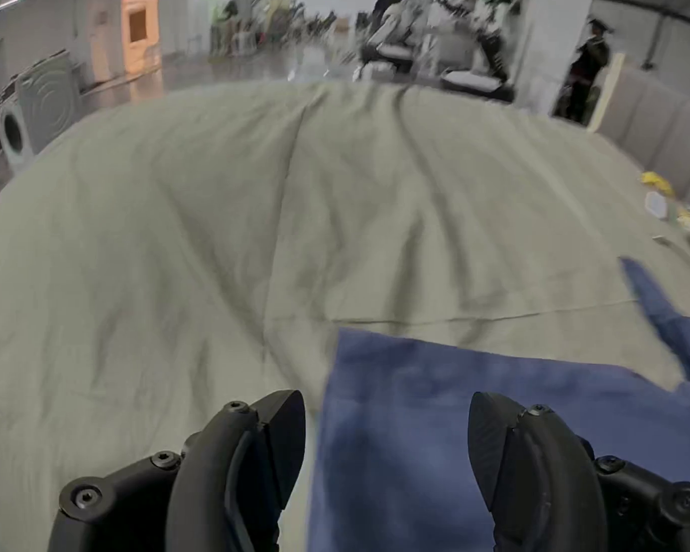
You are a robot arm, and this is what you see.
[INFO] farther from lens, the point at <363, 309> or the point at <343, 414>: the point at <363, 309>
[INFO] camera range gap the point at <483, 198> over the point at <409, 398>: 0.150 metres
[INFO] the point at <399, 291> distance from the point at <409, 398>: 0.080 metres
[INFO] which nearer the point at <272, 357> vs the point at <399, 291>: the point at <272, 357>
